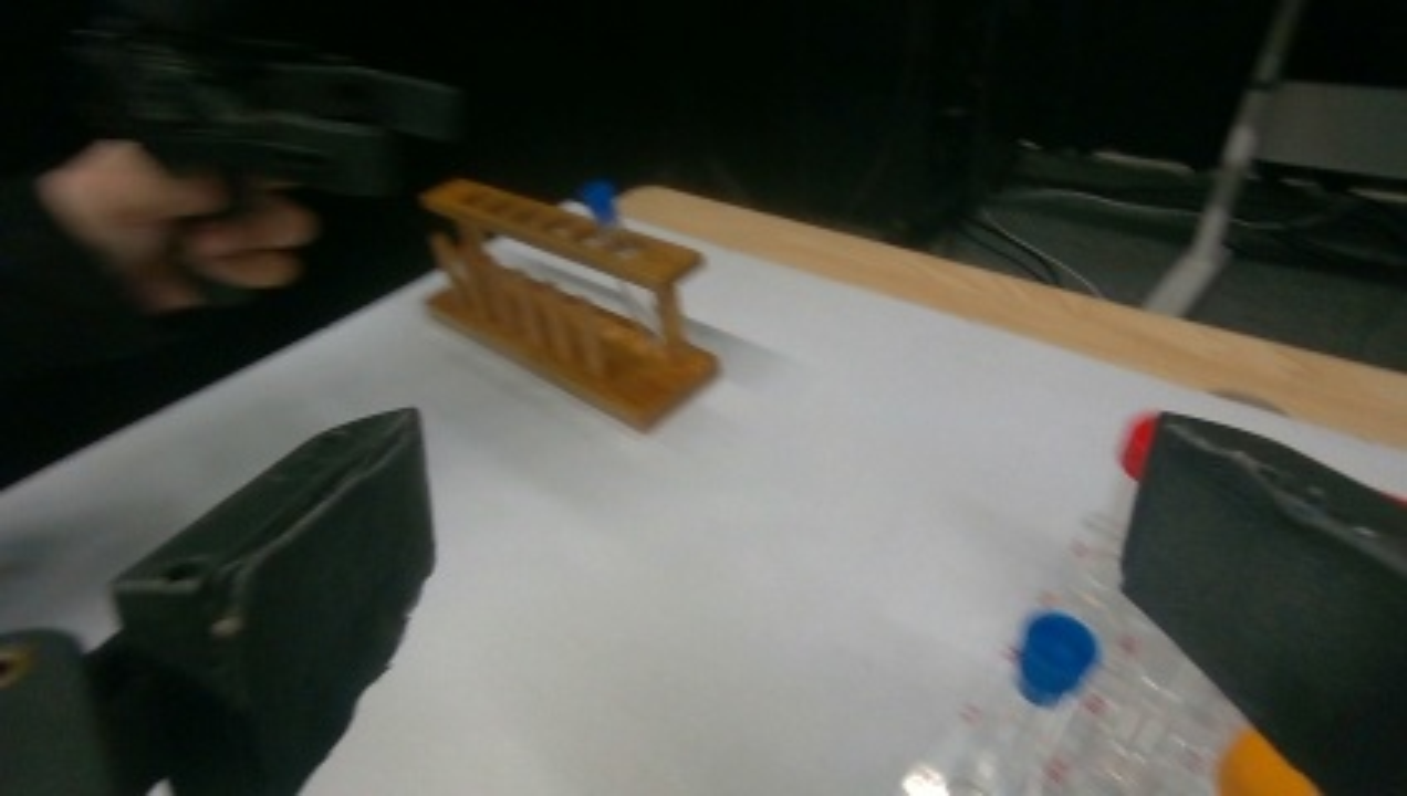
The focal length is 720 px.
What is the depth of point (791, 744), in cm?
27.0
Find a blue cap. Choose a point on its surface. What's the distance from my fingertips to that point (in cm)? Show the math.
Where the fingertips would meet: pixel (759, 452), depth ≈ 11.2 cm
Blue cap: pixel (1056, 645), depth ≈ 16.3 cm
Ahead = object depth - fingertip depth = 16.3 - 11.2 = 5.1 cm
Right of the fingertips ≈ 7.2 cm
Down from the fingertips ≈ 4.8 cm
Distance = sqrt(ahead^2 + right^2 + down^2) = sqrt(5.1^2 + 7.2^2 + 4.8^2) = 10.0 cm
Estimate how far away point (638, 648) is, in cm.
30.9
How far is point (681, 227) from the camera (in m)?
0.659
